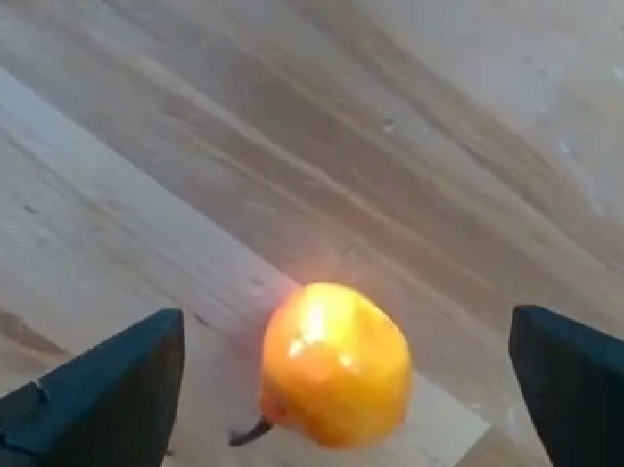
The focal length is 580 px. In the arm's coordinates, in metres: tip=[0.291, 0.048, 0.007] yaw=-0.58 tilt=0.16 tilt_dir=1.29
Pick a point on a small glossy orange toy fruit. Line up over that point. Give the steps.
Small glossy orange toy fruit: pixel (336, 364)
Going straight down, the gripper lands at: (362, 329)
Offset right in the picture: about -0.004 m
Offset up in the picture: about -0.005 m
Picture right, in the arm's axes = (cos(yaw), sin(yaw)) = (cos(-0.58), sin(-0.58)) = (0.836, -0.548)
Picture up, in the arm's axes = (-sin(yaw), cos(yaw)) = (0.548, 0.836)
Move = offset right * picture right + offset up * picture up = -0.004 * (0.836, -0.548) + (-0.005) * (0.548, 0.836) = (-0.006, -0.002) m
New position = tip + move = (0.291, 0.048) + (-0.006, -0.002) = (0.285, 0.046) m
Distance to move = sqrt((-0.006)^2 + (-0.002)^2) = 0.006 m
Lined up before moving (within 0.02 m)? 0.006 < 0.02, so yes
